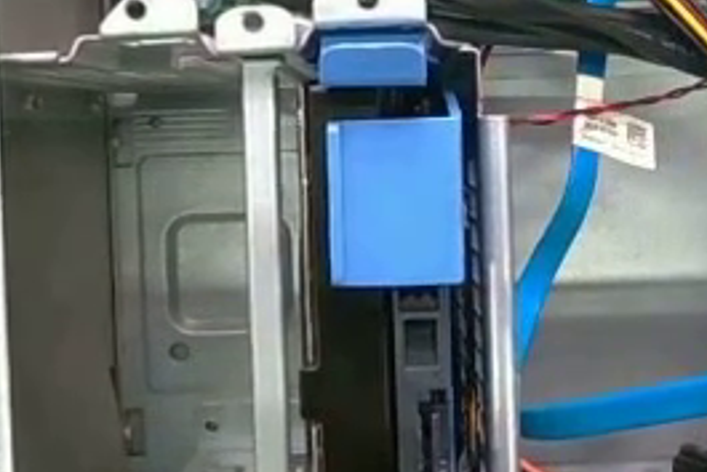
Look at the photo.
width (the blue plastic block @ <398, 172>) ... 2.1 cm
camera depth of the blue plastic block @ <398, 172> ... 16.6 cm
